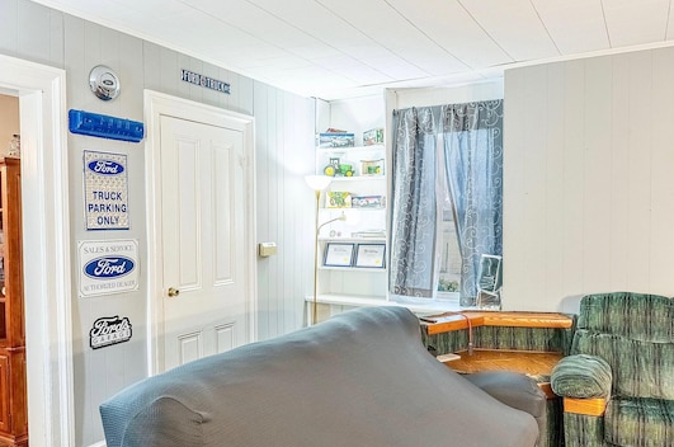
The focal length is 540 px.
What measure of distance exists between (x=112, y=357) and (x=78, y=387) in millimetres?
241

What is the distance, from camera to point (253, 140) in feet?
13.4

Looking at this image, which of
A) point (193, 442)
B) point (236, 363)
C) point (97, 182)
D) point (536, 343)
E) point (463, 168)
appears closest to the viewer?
point (193, 442)

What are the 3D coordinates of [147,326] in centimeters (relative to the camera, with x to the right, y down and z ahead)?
(-113, 62, 319)

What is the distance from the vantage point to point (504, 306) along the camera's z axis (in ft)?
12.9

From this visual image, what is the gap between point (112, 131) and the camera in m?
2.96

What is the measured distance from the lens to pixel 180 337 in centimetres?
345

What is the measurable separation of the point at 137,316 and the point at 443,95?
285 centimetres

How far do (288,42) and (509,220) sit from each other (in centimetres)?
195

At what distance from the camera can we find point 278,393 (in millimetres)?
1434

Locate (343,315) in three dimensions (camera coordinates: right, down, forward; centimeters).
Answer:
(2, 36, 212)

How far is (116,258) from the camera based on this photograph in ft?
9.86

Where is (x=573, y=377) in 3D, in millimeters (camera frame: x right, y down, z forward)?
(1187, 778, 2772)

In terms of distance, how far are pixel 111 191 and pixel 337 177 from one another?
2.14 m

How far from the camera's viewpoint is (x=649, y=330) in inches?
125

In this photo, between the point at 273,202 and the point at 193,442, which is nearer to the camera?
the point at 193,442

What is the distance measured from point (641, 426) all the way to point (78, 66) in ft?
11.1

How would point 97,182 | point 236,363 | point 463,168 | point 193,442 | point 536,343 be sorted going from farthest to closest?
point 463,168 → point 536,343 → point 97,182 → point 236,363 → point 193,442

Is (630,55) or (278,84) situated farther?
(278,84)

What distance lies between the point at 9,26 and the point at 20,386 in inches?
82.0

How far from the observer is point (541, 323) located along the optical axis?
138 inches

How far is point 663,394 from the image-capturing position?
2.99 meters

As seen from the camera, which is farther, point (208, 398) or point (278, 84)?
point (278, 84)
